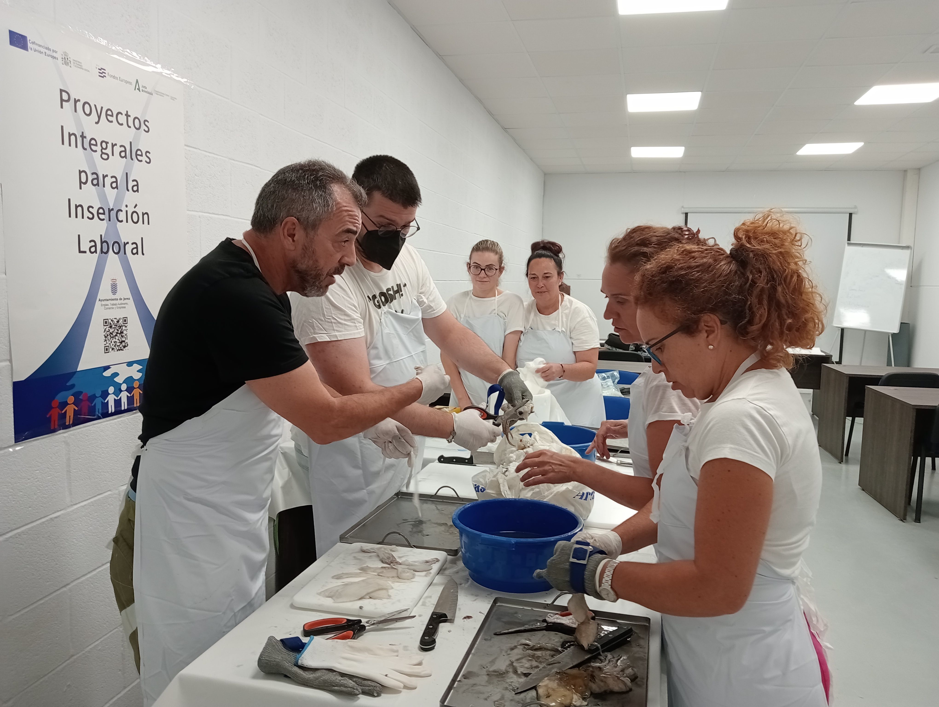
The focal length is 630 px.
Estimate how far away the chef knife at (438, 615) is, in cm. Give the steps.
Edge pixels: (454, 580), (422, 651)
True size across the view ≈ 15.2 cm
Size in the image = √((454 - 422)² + (651 - 580)²) = 78 px
Depth = focal length · true size / size in the image = 630 · 15.2 / 78 = 122.8 cm
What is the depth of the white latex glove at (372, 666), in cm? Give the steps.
Edge pixels: (306, 645), (430, 675)
True size across the view ≈ 21.7 cm
Size in the image = √((430 - 306)² + (675 - 645)²) = 128 px
Depth = focal length · true size / size in the image = 630 · 21.7 / 128 = 106.8 cm
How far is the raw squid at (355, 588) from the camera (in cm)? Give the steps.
Edge pixels: (319, 592), (391, 586)
True size across the view ≈ 15.0 cm
Size in the image = √((391 - 319)² + (592 - 586)²) = 72 px
Depth = focal length · true size / size in the image = 630 · 15.0 / 72 = 131.2 cm
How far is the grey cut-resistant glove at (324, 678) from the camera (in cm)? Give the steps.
Edge pixels: (264, 644), (379, 695)
True size across the view ≈ 20.5 cm
Size in the image = √((379 - 264)² + (695 - 644)²) = 126 px
Depth = focal length · true size / size in the image = 630 · 20.5 / 126 = 102.5 cm
